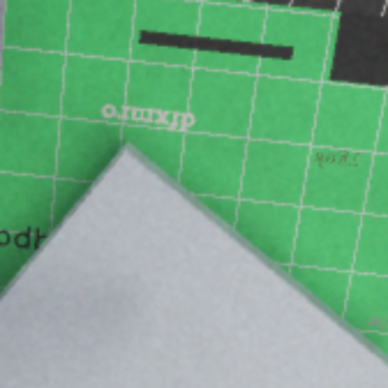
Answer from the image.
What's the depth of the box located at 160,359 in this frame?
About 26 centimetres.
Measure point 366,301 to the box located at 160,359, straight line.
That's roughly 9 centimetres.
what is distance of point 366,301 to the camera
28 centimetres from the camera.
